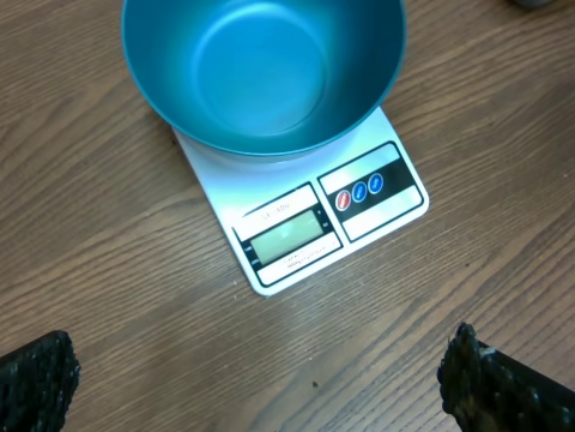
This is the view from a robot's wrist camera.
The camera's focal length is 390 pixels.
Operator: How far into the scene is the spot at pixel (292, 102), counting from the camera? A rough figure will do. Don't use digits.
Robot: twenty-nine centimetres
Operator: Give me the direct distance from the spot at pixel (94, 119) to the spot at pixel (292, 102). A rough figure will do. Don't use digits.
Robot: seventeen centimetres
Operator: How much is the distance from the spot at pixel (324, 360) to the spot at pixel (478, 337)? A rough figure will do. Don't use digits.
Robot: twelve centimetres
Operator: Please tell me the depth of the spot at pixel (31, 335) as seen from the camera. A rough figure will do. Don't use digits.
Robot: twenty-eight centimetres
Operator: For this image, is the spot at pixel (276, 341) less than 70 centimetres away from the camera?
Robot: yes
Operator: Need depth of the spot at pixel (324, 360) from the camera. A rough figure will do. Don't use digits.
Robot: twenty-nine centimetres
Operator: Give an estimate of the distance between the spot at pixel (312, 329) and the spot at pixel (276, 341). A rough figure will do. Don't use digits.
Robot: three centimetres
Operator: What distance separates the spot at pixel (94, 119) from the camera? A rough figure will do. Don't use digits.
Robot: thirty-one centimetres
